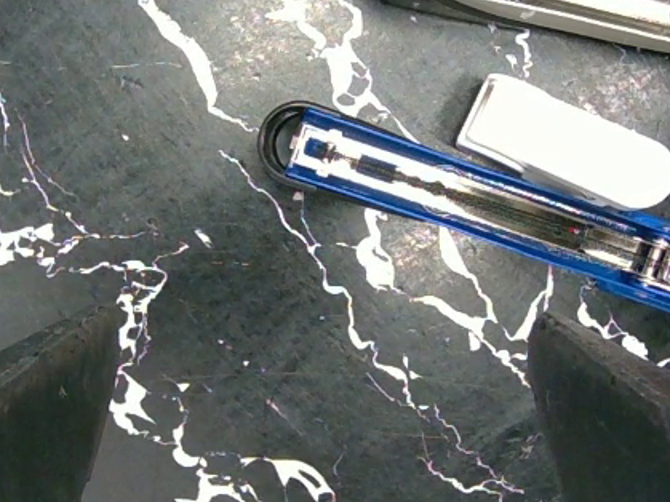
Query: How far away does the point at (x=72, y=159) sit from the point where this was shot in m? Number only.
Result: 0.240
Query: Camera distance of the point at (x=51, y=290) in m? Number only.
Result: 0.248
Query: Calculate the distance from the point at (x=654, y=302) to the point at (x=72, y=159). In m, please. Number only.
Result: 0.214
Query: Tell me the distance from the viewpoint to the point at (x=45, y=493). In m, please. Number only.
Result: 0.113
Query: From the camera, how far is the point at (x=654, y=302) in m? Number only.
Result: 0.250
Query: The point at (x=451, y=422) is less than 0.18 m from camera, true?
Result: no
